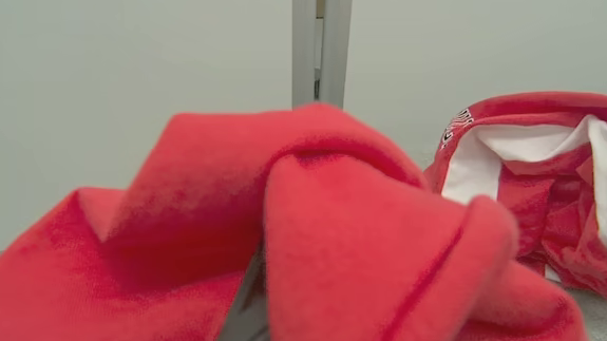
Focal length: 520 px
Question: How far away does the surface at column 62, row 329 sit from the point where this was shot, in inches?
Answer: It's about 3.9 inches away.

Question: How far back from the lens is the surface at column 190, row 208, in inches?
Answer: Maybe 3.8 inches.

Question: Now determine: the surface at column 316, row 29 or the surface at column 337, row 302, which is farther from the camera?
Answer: It's the surface at column 316, row 29.

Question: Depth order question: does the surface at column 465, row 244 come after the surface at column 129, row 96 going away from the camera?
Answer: nope

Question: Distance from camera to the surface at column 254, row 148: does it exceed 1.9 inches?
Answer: yep

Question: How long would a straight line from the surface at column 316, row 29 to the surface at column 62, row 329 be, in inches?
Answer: Roughly 26.3 inches in a straight line.

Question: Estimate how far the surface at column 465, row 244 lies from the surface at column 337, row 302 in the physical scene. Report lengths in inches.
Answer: The distance is about 0.9 inches.

